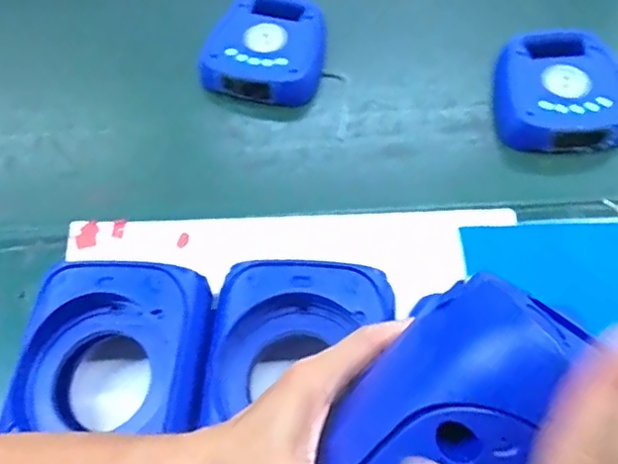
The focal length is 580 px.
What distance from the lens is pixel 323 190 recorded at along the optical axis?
0.737 metres

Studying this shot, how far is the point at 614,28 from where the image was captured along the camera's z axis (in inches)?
34.64

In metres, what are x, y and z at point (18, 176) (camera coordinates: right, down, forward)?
(-0.373, -0.071, 0.737)

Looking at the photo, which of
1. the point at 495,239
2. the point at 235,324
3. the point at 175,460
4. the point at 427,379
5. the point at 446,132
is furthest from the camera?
the point at 446,132

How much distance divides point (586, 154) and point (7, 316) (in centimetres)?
69.9

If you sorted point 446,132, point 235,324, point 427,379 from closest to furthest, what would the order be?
point 427,379
point 235,324
point 446,132

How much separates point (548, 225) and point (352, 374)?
0.447 meters

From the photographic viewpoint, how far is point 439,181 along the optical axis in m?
0.733

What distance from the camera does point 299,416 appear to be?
283mm

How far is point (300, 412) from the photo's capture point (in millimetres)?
284

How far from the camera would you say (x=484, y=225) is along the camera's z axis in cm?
66.4

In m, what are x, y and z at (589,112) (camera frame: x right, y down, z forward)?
(0.332, -0.142, 0.701)

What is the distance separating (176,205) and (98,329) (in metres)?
0.213

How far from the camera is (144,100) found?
0.805 meters

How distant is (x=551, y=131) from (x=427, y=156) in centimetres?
14.4

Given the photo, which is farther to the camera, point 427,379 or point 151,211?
point 151,211

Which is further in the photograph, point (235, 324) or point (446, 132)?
point (446, 132)

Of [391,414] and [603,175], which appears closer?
[391,414]

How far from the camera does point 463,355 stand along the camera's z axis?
0.815 feet

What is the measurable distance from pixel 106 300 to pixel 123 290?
0.065 ft

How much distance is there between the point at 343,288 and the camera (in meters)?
0.537

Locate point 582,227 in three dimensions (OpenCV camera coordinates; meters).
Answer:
(0.305, -0.006, 0.661)

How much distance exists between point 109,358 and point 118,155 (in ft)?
0.901
